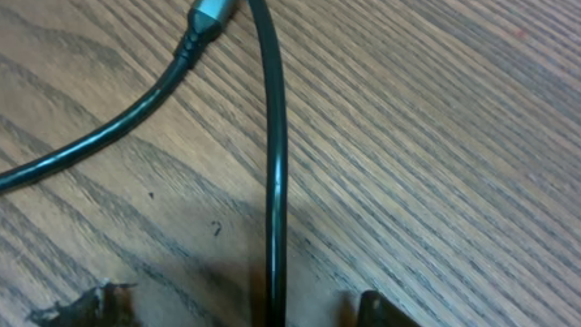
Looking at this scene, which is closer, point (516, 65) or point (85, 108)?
point (85, 108)

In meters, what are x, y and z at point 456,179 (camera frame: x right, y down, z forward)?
(0.046, 0.004, 0.124)

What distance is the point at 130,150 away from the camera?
0.116m

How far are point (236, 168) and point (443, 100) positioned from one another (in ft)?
0.217

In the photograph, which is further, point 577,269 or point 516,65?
point 516,65

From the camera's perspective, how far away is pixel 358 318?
97mm

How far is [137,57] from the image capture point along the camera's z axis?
12.7 centimetres

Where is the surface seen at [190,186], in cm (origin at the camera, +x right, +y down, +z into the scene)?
(-2.7, 0.6, 11.4)

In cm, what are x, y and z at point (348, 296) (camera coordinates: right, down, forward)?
(1.4, 3.3, 10.8)

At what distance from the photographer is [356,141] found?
0.125 metres

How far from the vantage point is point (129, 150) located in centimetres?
11.6

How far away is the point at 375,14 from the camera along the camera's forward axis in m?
0.143

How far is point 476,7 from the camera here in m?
0.149

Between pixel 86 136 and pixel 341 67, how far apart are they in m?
0.079

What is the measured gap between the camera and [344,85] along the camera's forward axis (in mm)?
132

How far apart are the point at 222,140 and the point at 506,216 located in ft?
0.263

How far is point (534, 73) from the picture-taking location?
0.141 metres

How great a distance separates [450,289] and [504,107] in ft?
0.194

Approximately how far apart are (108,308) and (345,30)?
10.7 cm

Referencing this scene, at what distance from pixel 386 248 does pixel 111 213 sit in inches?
2.87
